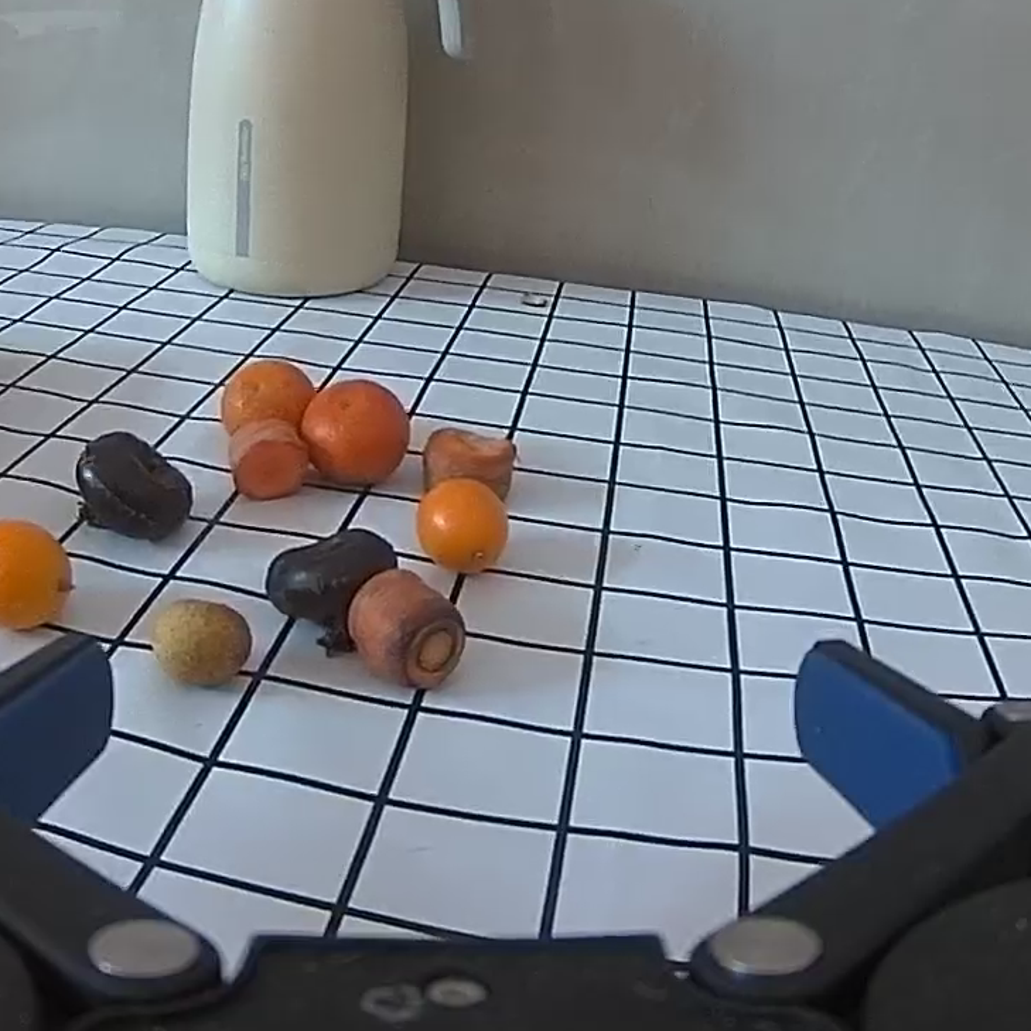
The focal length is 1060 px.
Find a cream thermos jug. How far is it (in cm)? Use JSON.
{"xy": [299, 47], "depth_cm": 56.7}
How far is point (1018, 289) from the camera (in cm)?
65.9
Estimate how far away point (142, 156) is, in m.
0.74
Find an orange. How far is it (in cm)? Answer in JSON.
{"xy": [16, 576], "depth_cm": 29.9}
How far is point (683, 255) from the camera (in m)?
0.70
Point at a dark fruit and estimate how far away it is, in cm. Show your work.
Pixel: (133, 494)
Opposite edges: (82, 454), (175, 529)
Size in the image = sqrt((175 - 82)^2 + (529 - 454)^2) = 119 px
Real size ≈ 4.2 cm
Depth = focal length * real size / size in the image = 1060 * 4.2 / 119 = 37.4 cm
